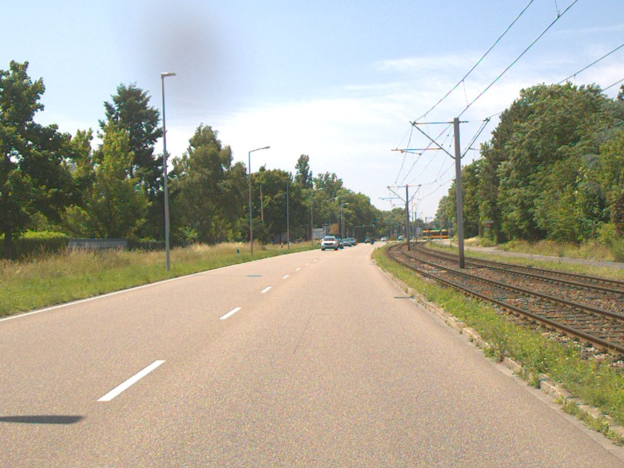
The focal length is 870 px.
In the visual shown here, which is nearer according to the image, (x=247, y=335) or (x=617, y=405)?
(x=617, y=405)

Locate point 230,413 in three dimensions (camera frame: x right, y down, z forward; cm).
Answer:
(-74, 155, 795)

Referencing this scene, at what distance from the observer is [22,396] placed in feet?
29.0

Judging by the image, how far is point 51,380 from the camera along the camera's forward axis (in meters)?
9.92

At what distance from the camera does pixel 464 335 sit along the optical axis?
1495 centimetres

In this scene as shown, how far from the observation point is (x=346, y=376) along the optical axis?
10.1m

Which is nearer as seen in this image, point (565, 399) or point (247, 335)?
point (565, 399)

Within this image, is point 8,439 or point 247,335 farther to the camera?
point 247,335

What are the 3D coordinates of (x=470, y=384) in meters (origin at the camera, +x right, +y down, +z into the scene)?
(1.74, 1.58, 9.55)

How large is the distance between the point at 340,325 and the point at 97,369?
6.60 metres

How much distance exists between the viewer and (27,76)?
4495 centimetres

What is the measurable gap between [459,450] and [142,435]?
250cm

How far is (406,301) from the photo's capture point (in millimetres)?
23657

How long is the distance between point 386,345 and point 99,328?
5.59m

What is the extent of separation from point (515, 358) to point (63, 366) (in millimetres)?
5494

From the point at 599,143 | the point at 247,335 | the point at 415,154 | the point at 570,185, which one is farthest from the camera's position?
the point at 570,185

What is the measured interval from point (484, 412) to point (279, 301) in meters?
15.3

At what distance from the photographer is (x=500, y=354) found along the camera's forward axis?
1143cm

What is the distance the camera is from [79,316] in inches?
736

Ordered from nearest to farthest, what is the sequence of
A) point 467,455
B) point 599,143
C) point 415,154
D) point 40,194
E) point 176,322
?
point 467,455, point 176,322, point 40,194, point 415,154, point 599,143

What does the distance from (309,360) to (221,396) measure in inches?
117

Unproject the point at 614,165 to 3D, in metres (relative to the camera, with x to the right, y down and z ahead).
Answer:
(17.92, -3.84, 51.10)

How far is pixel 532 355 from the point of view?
1101 cm
